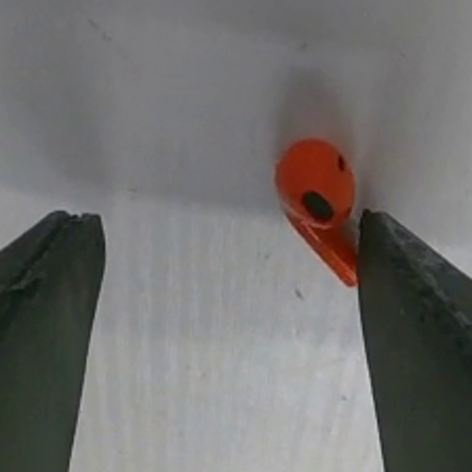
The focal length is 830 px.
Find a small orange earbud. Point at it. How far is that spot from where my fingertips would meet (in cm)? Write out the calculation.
Where the fingertips would meet: at (222, 228), depth ≈ 14.9 cm
Small orange earbud: at (317, 184), depth ≈ 14.4 cm
Forward = object depth − fingertip depth = 14.4 − 14.9 = -0.5 cm
Right of the fingertips ≈ 1.6 cm
Down from the fingertips ≈ -0.8 cm
Distance = √(forward² + right² + down²) = √((-0.5)² + 1.6² + (-0.8)²) = 1.9 cm
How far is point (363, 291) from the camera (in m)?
0.14
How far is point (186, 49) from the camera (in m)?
0.14
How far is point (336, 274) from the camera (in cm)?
15.9
